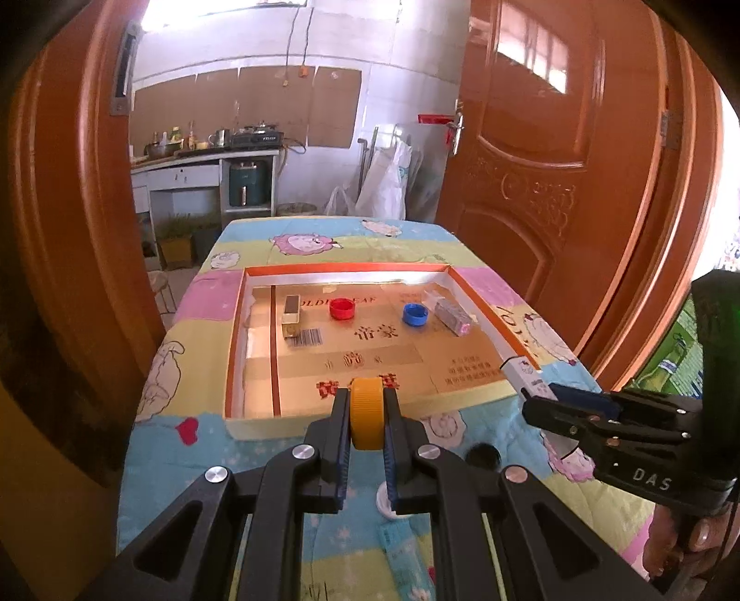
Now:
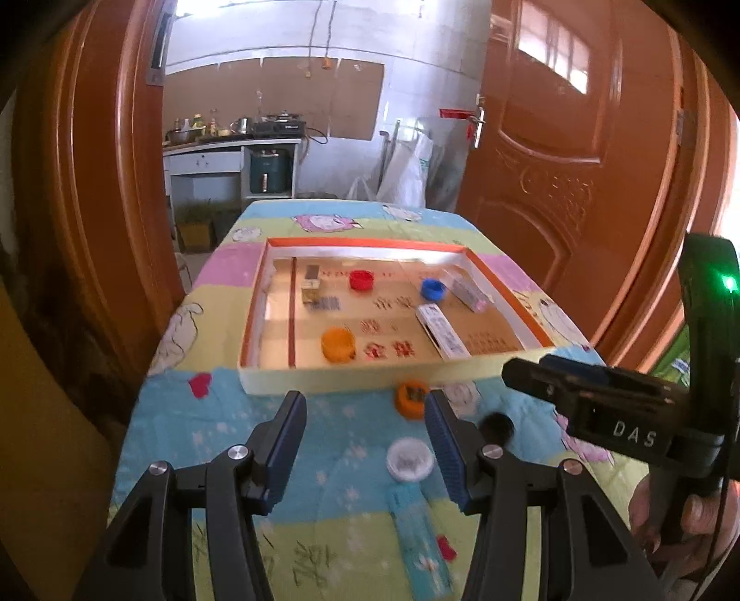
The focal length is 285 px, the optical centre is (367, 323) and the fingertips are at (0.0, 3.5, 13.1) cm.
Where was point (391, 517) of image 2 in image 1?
[383, 554]
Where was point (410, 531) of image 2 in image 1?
[402, 565]
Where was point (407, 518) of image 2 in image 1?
[398, 554]
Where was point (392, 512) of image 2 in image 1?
[383, 549]
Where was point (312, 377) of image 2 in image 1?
[297, 421]
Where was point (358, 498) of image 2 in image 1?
[350, 537]
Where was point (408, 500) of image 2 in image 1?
[398, 537]
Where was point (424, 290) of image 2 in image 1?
[407, 315]
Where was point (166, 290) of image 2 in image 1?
[144, 325]
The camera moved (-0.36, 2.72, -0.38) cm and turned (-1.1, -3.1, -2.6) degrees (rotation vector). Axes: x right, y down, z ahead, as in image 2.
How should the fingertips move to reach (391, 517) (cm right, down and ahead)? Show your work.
Same point in image 1: (383, 554)
Lens distortion: too large to triangulate
Depth ≈ 14.9 cm
Right of the camera ≈ 1.6 cm
Down from the camera ≈ 12.4 cm
Offset = (right, down, depth) - fingertips = (1.6, 12.4, 14.9) - (0.0, 3.5, 13.1) = (1.6, 8.9, 1.8) cm
Between the fingers? no
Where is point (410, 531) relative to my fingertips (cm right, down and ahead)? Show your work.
Same point in image 1: (402, 565)
Lens distortion: too large to triangulate
Depth ≈ 13.4 cm
Right of the camera ≈ 2.6 cm
Down from the camera ≈ 12.4 cm
Offset = (right, down, depth) - fingertips = (2.6, 12.4, 13.4) - (0.0, 3.5, 13.1) = (2.6, 8.9, 0.3) cm
Between the fingers? no
